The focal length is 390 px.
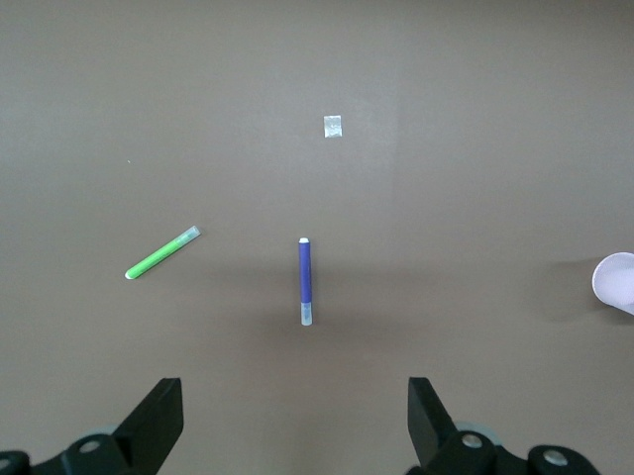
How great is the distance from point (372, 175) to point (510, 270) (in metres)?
0.248

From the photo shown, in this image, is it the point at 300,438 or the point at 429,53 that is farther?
the point at 300,438

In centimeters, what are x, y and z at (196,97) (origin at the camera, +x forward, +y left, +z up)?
(54.5, 17.6, 20.7)

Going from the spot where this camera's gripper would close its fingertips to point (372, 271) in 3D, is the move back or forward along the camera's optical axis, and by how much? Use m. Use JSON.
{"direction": "forward", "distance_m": 0.409}

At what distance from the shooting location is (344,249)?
570 millimetres

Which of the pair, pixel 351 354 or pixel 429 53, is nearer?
pixel 429 53

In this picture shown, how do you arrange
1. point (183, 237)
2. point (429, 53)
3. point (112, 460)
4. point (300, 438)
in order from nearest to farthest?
point (112, 460) → point (429, 53) → point (183, 237) → point (300, 438)

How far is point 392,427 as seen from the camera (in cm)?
60.8

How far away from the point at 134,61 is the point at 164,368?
464mm

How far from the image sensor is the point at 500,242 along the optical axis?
558 millimetres

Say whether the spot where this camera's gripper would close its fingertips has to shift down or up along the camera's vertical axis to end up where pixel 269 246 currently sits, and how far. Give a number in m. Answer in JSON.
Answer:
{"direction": "up", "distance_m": 0.055}

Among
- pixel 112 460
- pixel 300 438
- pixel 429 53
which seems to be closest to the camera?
pixel 112 460

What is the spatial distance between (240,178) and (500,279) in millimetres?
412

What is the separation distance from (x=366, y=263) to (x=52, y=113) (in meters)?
0.510

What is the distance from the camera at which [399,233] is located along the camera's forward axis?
22.15 inches

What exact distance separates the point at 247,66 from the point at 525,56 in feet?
1.259

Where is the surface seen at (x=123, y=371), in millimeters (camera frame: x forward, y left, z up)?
(613, 317, -209)

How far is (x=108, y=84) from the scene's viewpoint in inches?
21.55

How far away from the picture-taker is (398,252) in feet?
1.861

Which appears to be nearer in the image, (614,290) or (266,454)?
(614,290)

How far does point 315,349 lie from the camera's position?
0.595m

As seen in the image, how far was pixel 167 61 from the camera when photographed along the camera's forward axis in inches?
21.25

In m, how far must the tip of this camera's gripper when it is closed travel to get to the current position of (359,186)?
0.421

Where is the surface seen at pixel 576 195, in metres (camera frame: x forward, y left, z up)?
(0.544, -0.366, 0.067)

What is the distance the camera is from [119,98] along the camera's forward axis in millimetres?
550

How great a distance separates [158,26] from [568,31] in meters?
0.560

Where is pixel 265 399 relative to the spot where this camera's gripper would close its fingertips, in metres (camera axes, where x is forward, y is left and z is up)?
(0.446, 0.076, -0.189)
